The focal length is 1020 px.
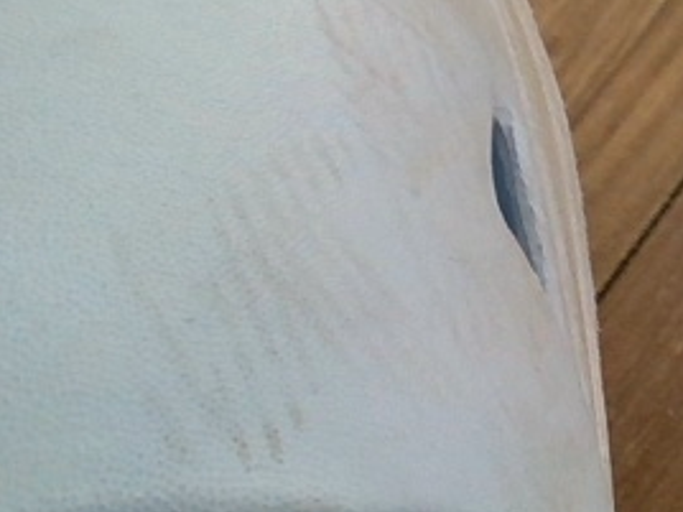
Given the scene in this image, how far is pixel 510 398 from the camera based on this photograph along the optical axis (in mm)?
85

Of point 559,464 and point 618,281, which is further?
point 618,281

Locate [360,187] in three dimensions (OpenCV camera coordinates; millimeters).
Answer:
(2, -6, 87)

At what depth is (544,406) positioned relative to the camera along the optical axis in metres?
0.09

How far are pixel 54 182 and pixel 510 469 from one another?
0.136 feet

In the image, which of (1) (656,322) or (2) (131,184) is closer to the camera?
(2) (131,184)

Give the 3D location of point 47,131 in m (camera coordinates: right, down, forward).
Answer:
(-0.022, -0.009, 0.086)

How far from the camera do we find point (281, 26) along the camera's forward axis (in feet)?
0.31

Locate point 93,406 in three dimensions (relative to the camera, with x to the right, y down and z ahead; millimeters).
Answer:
(-17, 10, 72)

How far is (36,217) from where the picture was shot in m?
0.08

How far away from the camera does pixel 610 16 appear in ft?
0.48

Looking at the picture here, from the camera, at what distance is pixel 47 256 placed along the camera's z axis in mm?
79

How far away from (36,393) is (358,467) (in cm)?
2.2

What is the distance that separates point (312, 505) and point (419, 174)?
3.4 cm

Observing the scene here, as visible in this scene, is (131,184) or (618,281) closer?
(131,184)

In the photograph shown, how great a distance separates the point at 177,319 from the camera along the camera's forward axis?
7.6cm

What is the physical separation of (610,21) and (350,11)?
5.9 cm

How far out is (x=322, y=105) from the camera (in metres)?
0.09

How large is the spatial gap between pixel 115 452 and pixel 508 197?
2.30 inches

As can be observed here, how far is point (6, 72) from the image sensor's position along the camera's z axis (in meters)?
0.09

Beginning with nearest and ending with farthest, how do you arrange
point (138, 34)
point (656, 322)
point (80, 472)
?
point (80, 472), point (138, 34), point (656, 322)

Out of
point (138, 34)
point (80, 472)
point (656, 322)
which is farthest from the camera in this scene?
point (656, 322)
